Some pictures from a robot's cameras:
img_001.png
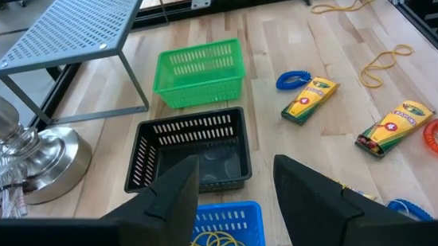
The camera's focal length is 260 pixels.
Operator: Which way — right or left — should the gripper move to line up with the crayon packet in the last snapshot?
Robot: right
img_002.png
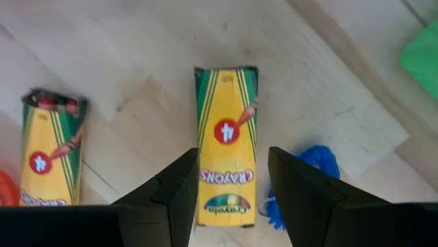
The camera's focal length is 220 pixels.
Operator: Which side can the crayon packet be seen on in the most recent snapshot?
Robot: left
